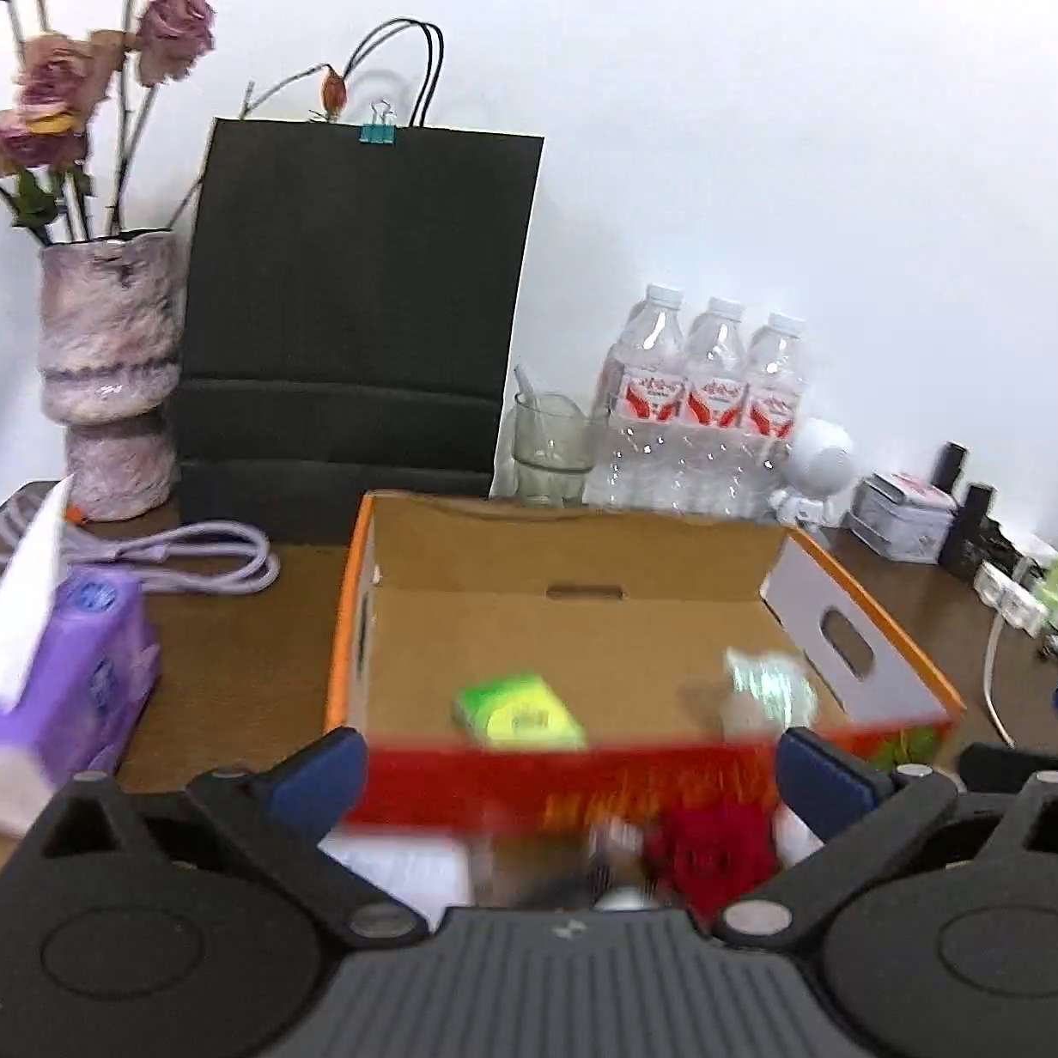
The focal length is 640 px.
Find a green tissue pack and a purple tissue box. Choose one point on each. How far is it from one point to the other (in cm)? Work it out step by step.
Green tissue pack: pixel (519, 710), depth ≈ 32.7 cm
Purple tissue box: pixel (35, 679), depth ≈ 19.8 cm
Offset across the image ≈ 20.0 cm
Depth offset = 32.7 - 19.8 = 12.9 cm
Total distance = √(offset across the image² + depth offset²) = √(20.0² + 12.9²) = 23.8 cm
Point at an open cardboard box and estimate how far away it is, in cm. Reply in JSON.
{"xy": [575, 540], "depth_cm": 45.9}
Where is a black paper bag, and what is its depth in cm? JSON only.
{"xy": [355, 345], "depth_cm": 42.7}
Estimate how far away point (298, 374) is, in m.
0.425
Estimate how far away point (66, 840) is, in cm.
6.5
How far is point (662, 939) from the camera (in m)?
0.057
